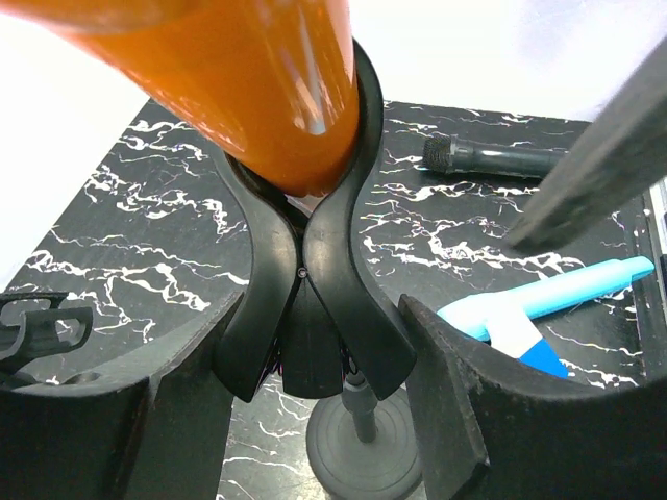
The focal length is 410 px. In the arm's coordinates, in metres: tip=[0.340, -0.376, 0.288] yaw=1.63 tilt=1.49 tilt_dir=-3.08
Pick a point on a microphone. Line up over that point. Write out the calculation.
Microphone: pixel (448, 153)
Spot straight below the gripper: (320, 303)
Offset right in the image ≈ 0.135 m
Offset up in the image ≈ 0.318 m
Image right, in the arm's axes = (cos(yaw), sin(yaw)) = (cos(1.63), sin(1.63)) = (-0.059, 0.998)
Image up, in the arm's axes = (-sin(yaw), cos(yaw)) = (-0.998, -0.059)
Move = offset right × image right + offset up × image up = 0.135 × (-0.059, 0.998) + 0.318 × (-0.998, -0.059) = (-0.325, 0.116) m
Goal = tip + move = (0.340, -0.376) + (-0.325, 0.116) = (0.015, -0.260) m
Distance to move = √((-0.325)² + 0.116²) = 0.345 m
Lined up before moving (within 0.02 m)? 0.345 ≥ 0.02, so no
